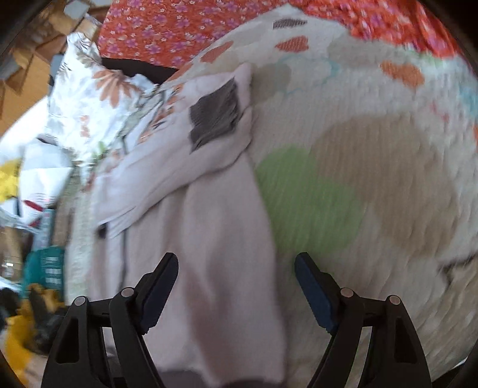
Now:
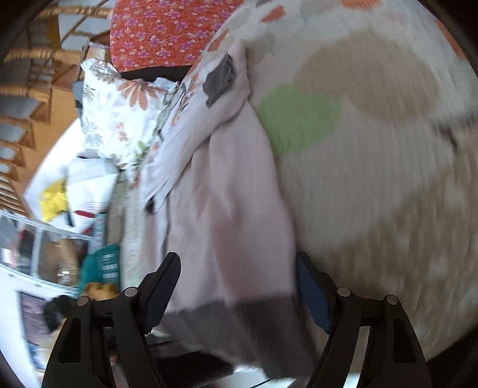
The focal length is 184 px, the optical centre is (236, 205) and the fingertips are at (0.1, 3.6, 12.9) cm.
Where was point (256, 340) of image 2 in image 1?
out of view
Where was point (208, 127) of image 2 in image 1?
[189, 175]
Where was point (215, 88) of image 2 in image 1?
[207, 121]
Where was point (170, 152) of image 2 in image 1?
[133, 177]
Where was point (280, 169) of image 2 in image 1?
[280, 266]
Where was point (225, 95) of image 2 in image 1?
[220, 139]
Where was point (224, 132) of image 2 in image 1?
[208, 184]
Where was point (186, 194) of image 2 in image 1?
[149, 243]
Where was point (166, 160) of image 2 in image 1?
[128, 185]
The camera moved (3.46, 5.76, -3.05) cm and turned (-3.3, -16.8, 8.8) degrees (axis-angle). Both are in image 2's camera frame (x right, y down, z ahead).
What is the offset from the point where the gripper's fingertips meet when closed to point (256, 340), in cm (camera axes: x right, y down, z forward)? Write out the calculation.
Same point in image 1: out of view, so can't triangulate
Estimated depth ≈ 10.8 cm
Right of the camera ≈ 1.5 cm
Down from the camera ≈ 10.0 cm
Offset = (right, down, depth) - fingertips = (1.5, 10.0, 10.8) - (0.1, 3.6, 12.9) = (1.4, 6.4, -2.1) cm
Between the fingers? no
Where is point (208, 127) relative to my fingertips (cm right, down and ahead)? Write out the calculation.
Same point in image 1: (189, 175)
Lens distortion: too large to triangulate
Estimated depth ≈ 21.0 cm
Right of the camera ≈ -3.5 cm
Down from the camera ≈ -9.5 cm
Offset = (right, down, depth) - fingertips = (-3.5, -9.5, 21.0) - (0.1, 3.6, 12.9) = (-3.6, -13.1, 8.1) cm
Between the fingers? no
